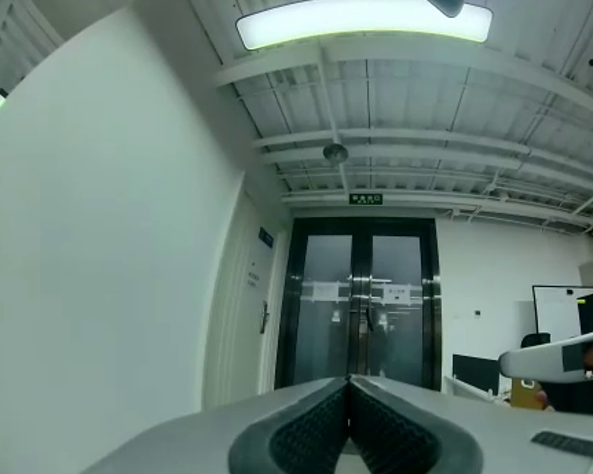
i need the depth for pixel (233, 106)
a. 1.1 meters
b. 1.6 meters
b.
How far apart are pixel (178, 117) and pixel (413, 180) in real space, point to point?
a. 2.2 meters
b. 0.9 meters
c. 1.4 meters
a.
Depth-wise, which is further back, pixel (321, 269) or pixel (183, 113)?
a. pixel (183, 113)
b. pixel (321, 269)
b.
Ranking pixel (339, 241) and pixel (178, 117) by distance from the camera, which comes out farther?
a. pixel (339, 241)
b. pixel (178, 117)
a.
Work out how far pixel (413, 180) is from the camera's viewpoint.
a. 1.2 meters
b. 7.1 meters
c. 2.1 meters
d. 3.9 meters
c.
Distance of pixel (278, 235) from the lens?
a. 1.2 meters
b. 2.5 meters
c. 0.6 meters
b.
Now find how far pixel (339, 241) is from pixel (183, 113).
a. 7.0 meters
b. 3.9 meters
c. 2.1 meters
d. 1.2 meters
c.
